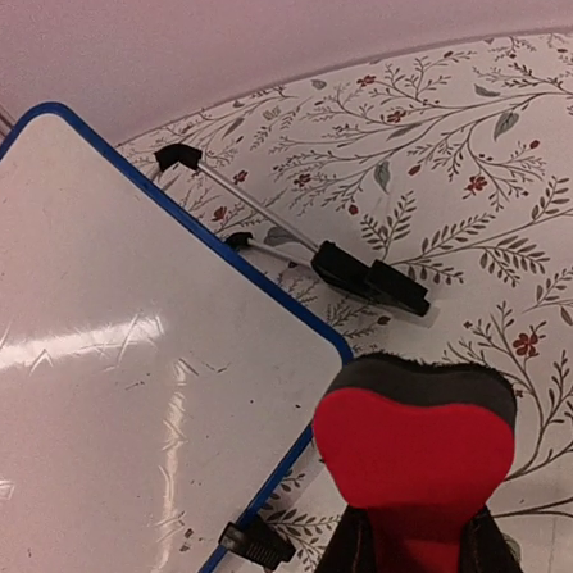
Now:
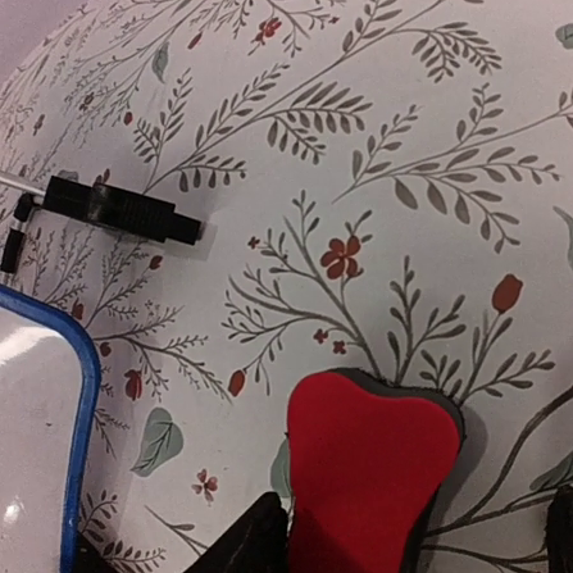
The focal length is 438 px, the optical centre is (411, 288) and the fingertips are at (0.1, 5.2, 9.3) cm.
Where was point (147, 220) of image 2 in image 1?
[410, 295]
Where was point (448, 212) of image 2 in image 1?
out of view
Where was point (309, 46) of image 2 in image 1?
[508, 207]
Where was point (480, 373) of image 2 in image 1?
out of view
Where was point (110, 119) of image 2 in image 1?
[333, 204]
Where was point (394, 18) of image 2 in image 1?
[564, 204]
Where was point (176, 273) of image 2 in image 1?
[401, 331]
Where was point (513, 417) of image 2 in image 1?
out of view
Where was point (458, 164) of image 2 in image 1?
out of view
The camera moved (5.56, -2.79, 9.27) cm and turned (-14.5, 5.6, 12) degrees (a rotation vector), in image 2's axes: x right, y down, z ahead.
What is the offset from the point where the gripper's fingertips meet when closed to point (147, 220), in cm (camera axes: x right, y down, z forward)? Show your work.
Match in image 1: (410, 295)
Lens distortion: too large to triangulate
Depth ~ 12.1 cm
Right of the camera ~ -8.4 cm
Down from the camera ~ -2.2 cm
Offset = (right, down, depth) - fingertips = (-8.4, -2.2, 12.1) - (0.1, 5.2, 9.3) = (-8.5, -7.4, 2.8) cm
Would the fingertips close on that exact spot? no
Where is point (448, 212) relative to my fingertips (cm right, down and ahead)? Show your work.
Match in image 1: out of view, so can't triangulate
Depth ~ 11.8 cm
Right of the camera = (x - centre x) * depth / focal length = (448 - 411) * 11.8 / 438 = 1.0 cm
Down from the camera = (y - centre y) * depth / focal length = (212 - 288) * 11.8 / 438 = -2.0 cm
Offset = (right, down, depth) - fingertips = (1.0, -2.0, 11.8) - (0.1, 5.2, 9.3) = (0.9, -7.2, 2.5) cm
Would the fingertips close on that exact spot? no
